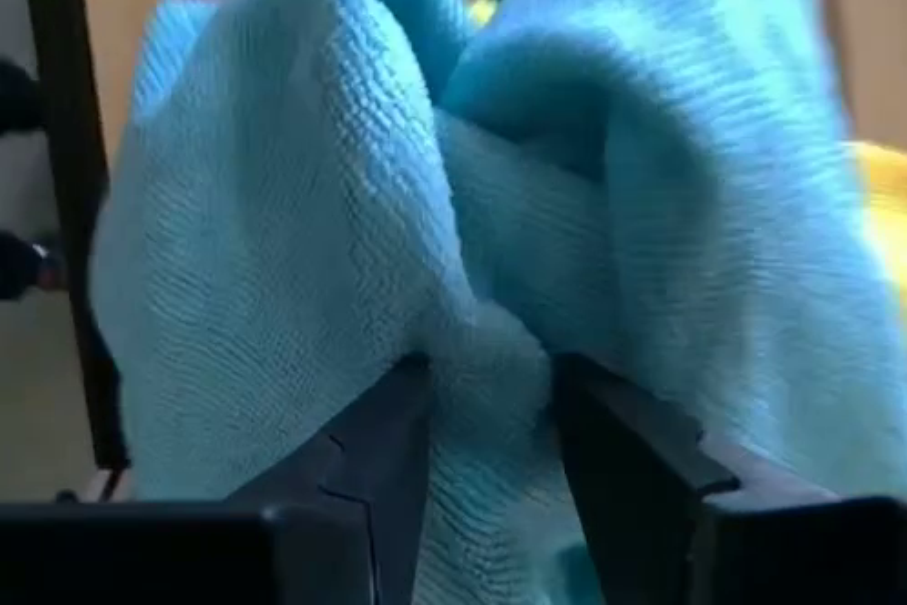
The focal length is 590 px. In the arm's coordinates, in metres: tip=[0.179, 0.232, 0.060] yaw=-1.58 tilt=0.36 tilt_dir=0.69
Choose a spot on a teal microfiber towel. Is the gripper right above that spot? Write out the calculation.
Teal microfiber towel: pixel (532, 186)
Where the gripper would land: (501, 378)
Gap right in the picture: about 0.006 m
Gap up in the picture: about 0.034 m
Picture right, in the arm's axes = (cos(yaw), sin(yaw)) = (cos(-1.58), sin(-1.58)) = (-0.009, -1.000)
Picture up, in the arm's axes = (-sin(yaw), cos(yaw)) = (1.000, -0.009)
Move = gap right * picture right + gap up * picture up = 0.006 * (-0.009, -1.000) + 0.034 * (1.000, -0.009) = (0.034, -0.006) m
New position = tip + move = (0.179, 0.232) + (0.034, -0.006) = (0.213, 0.226) m
Length of the move = sqrt(0.034^2 + (-0.006)^2) = 0.035 m
Lined up (within 0.02 m)? 0.035 >= 0.02, so no
